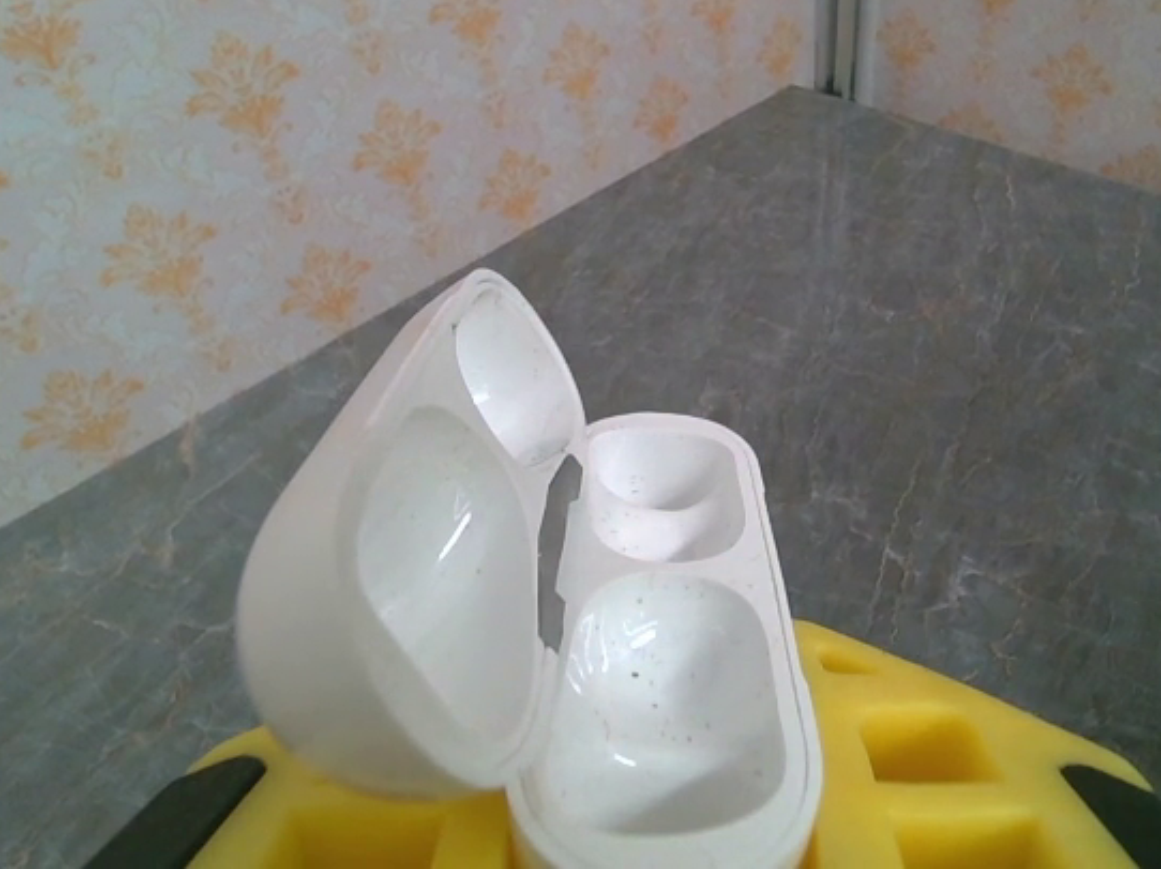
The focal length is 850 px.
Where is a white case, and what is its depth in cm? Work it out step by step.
Location: (397, 664)
Opposite edges: (310, 456), (819, 797)
Size in pixels = √((819 − 310)² + (797 − 456)²) = 613 px
Actual size ≈ 4.3 cm
Distance from the camera = focal length × actual size / size in pixels = 850 × 4.3 / 613 = 6.0 cm
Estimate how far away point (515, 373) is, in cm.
9.2
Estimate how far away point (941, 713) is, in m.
0.069
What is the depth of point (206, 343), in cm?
46.8
